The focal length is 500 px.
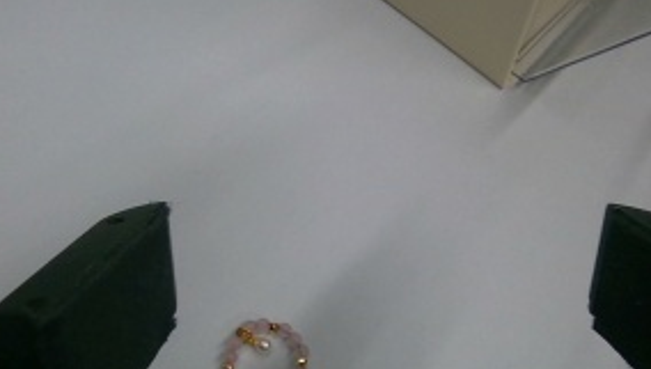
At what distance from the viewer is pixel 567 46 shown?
26.4 cm

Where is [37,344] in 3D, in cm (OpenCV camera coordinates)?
(-3.5, 2.0, 6.1)

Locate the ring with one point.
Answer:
[264,365]

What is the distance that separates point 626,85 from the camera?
0.992 feet

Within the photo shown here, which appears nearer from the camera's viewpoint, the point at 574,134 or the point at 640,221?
the point at 640,221

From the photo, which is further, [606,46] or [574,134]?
[574,134]

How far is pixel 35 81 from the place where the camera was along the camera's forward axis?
19.8 centimetres

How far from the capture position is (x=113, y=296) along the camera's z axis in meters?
0.075

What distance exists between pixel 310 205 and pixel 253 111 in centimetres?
5.1

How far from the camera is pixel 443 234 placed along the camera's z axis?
206mm

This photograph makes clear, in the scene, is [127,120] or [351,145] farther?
[351,145]

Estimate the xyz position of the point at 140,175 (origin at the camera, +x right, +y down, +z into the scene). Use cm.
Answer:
(-6.9, -0.3, 18.7)

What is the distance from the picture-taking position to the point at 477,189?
0.225 metres

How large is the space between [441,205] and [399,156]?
1.12 inches

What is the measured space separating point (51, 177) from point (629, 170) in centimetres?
27.1

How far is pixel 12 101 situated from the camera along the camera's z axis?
0.191 m

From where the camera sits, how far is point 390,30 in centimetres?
27.2

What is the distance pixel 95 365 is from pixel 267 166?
5.42 inches
